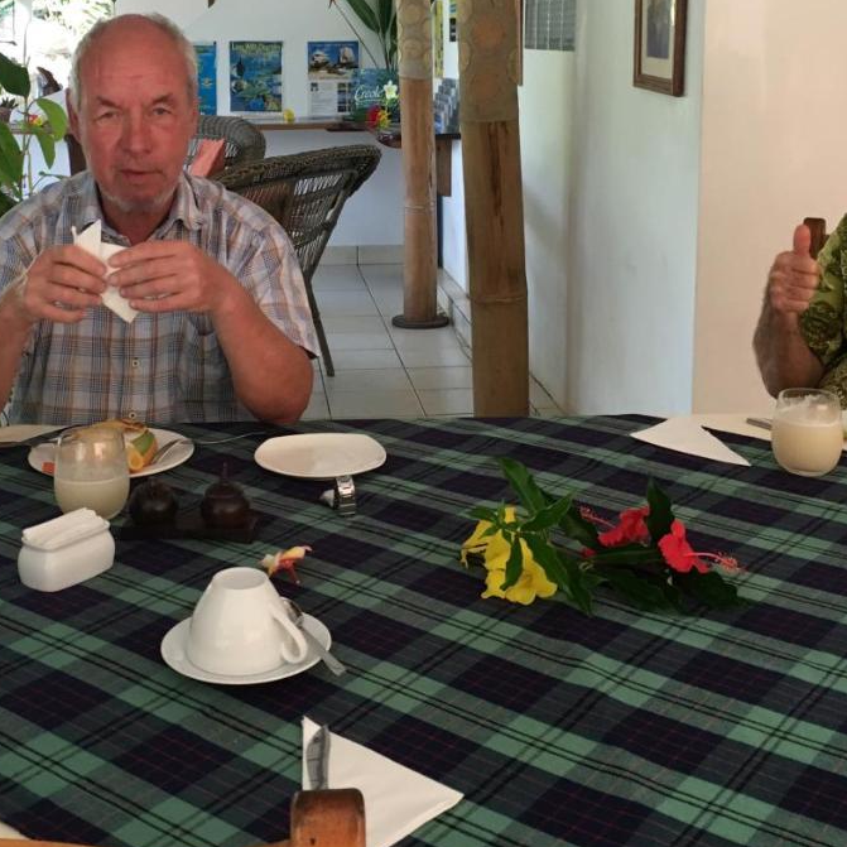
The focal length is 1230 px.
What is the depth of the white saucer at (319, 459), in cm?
161.3
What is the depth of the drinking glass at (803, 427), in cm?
155.4
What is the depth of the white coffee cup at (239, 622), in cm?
108.7
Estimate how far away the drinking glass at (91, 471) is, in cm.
141.4
